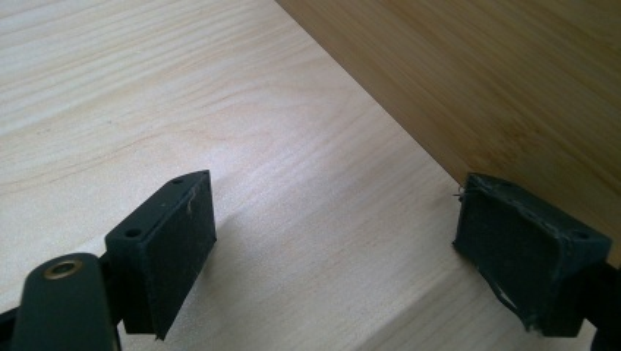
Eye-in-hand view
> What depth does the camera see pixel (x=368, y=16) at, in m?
0.107
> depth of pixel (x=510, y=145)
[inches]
3.3
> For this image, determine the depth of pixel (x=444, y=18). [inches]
3.2
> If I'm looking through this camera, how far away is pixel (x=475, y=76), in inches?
3.3
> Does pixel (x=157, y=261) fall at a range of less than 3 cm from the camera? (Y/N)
N
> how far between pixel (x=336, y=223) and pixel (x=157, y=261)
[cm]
5.7
